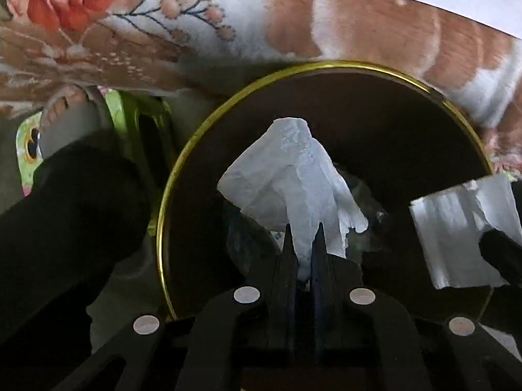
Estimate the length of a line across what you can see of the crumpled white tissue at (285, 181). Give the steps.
True span ~ 5.4 cm
Edge pixels: (251, 144), (345, 246)
Apparent span = sqrt((345 - 251)**2 + (246 - 144)**2) = 139 px
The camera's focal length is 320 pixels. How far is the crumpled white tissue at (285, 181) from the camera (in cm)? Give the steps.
Depth = focal length * true span / apparent span = 320 * 5.4 / 139 = 12.4 cm
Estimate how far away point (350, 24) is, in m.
0.17
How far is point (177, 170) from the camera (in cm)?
17.6
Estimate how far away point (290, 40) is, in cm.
18.2
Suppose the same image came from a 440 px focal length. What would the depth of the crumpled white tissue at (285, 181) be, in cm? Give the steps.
Depth = focal length * true span / apparent span = 440 * 5.4 / 139 = 17.1 cm
